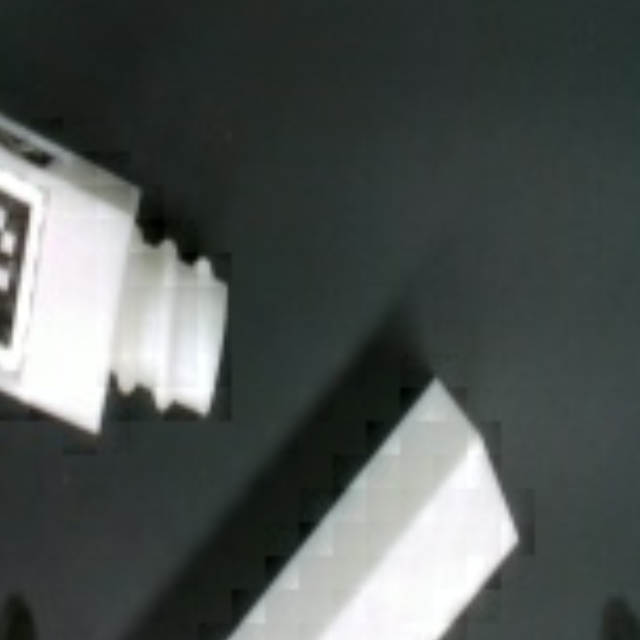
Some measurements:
In this image, is the spot at pixel [364, 524] over 0.08 m away from the camera? Yes or no? -> yes
Check whether the distance from the camera to the spot at pixel [326, 86] is below 0.11 m. Yes or no? -> no
What's the depth of the spot at pixel [397, 225] in this frame? -> 0.193 m
Estimate the distance that separates the spot at pixel [402, 330] and the spot at pixel [621, 280]. -> 0.068 m
How far does the camera sit from the spot at pixel [452, 10]? -> 0.188 m
I'd like the distance from the camera to the spot at pixel [621, 280]. -> 0.209 m
Looking at this photo, what's the depth of the spot at pixel [402, 330]? -> 0.197 m
What depth would a depth sensor at the camera report for the spot at pixel [162, 263]? -> 0.162 m
